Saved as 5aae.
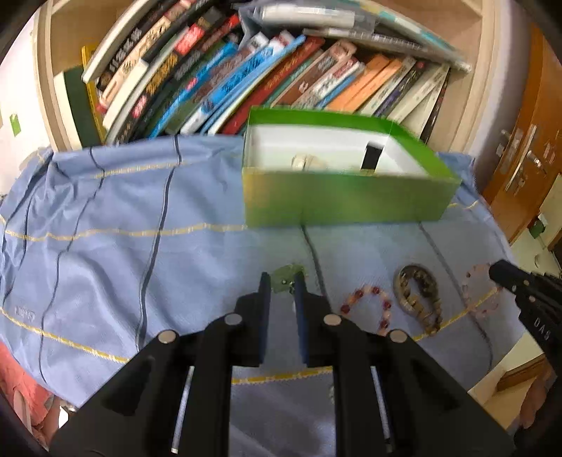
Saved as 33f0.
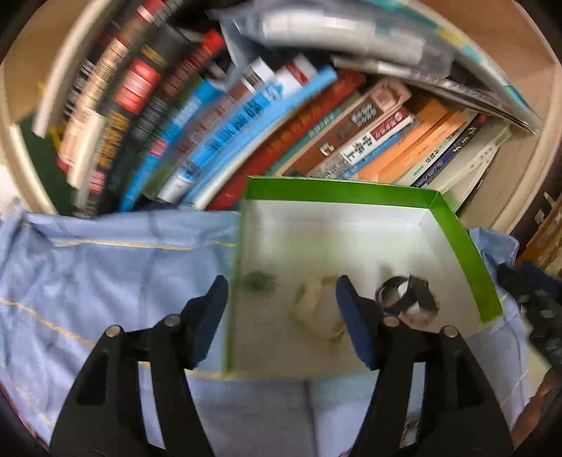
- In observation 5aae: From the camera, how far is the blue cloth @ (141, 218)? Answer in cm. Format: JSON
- {"answer_cm": 23.5}
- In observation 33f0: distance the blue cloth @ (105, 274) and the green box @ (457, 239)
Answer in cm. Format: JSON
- {"answer_cm": 46.9}
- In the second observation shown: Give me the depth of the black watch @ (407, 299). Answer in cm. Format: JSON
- {"answer_cm": 15.8}
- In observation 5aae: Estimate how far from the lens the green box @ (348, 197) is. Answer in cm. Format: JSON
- {"answer_cm": 21.2}
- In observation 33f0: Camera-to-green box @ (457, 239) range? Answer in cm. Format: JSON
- {"answer_cm": 21.5}
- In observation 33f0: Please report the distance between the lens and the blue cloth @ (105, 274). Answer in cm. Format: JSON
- {"answer_cm": 21.1}
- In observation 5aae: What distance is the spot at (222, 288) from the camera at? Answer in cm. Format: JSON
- {"answer_cm": 18.1}
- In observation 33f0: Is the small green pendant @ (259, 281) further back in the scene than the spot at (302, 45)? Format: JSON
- {"answer": true}
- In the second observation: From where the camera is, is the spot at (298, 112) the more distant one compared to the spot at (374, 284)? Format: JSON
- {"answer": false}
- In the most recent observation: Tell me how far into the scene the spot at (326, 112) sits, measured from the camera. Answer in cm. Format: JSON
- {"answer_cm": 19.3}
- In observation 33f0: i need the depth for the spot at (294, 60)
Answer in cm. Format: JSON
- {"answer_cm": 16.3}
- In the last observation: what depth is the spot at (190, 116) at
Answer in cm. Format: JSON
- {"answer_cm": 16.8}
